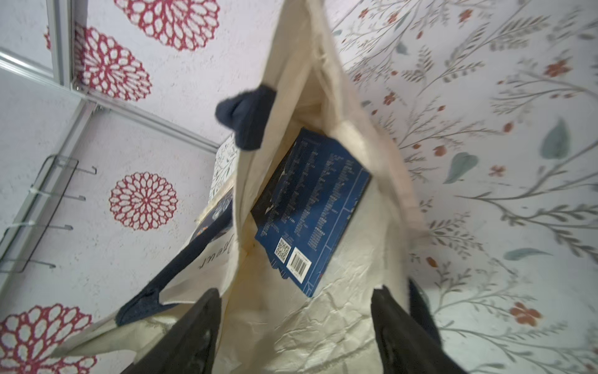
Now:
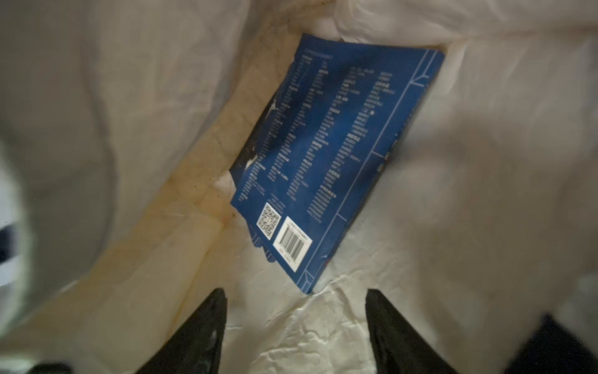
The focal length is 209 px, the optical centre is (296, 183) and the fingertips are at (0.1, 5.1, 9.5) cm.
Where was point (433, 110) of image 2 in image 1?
[374, 187]
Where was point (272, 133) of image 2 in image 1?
[283, 190]
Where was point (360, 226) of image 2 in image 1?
[339, 252]
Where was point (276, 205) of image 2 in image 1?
[287, 239]
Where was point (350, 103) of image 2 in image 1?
[331, 176]
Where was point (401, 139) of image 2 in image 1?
[359, 201]
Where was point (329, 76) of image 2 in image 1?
[318, 156]
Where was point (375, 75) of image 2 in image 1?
[344, 161]
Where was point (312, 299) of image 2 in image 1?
[313, 300]
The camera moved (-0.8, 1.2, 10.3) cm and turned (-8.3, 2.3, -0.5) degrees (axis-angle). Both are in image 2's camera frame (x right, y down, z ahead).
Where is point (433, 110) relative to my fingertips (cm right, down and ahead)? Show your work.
In image 1: (374, 187)
Lens distortion: small
Without the rotation = (374, 187) rotated by (8.3, -2.3, 0.5) degrees = (365, 157)
Parallax in x = 365 - 433 = -68 px
Pixels from centre = 365 - 296 = 69 px
Depth = (focal length · move right - pixels from centre · move ahead) / parallax = (209 · (-0.8) - 69 · 10.3) / (-68) = (-167.2 - 710.7) / (-68) = -877.9 / (-68) = 12.9 cm
Right of the camera ≈ 8.5 cm
Down from the camera ≈ -4.2 cm
Offset = (right, down, depth) - fingertips = (8.5, -4.2, 12.9) - (0.1, 5.1, 9.5) = (8.4, -9.3, 3.4) cm
Between the fingers? no
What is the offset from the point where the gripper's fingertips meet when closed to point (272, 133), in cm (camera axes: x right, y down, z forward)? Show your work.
In image 1: (283, 190)
Lens distortion: small, but non-square pixels can throw off triangulation
Depth by eye ≈ 21.6 cm
Right of the camera ≈ -2.5 cm
Down from the camera ≈ -4.8 cm
Offset = (right, down, depth) - fingertips = (-2.5, -4.8, 21.6) - (0.1, 5.1, 9.5) = (-2.6, -9.9, 12.1) cm
Between the fingers? no
